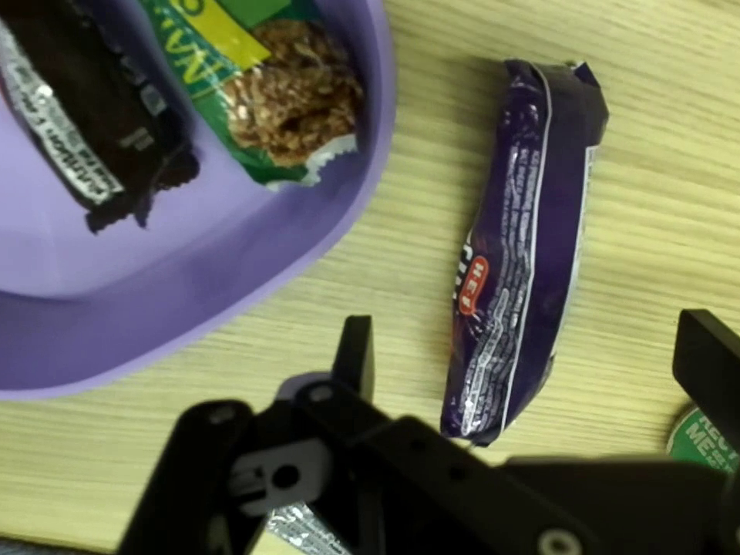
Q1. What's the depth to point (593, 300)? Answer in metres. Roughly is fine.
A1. ~0.21 metres

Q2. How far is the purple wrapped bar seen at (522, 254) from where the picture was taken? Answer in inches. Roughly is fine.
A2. ~6 inches

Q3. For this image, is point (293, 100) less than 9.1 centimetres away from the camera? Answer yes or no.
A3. no

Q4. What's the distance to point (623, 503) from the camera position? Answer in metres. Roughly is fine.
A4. ~0.08 metres

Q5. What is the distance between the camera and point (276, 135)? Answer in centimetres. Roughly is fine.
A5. ~15 centimetres

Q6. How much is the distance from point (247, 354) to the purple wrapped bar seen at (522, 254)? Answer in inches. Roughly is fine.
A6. ~4 inches

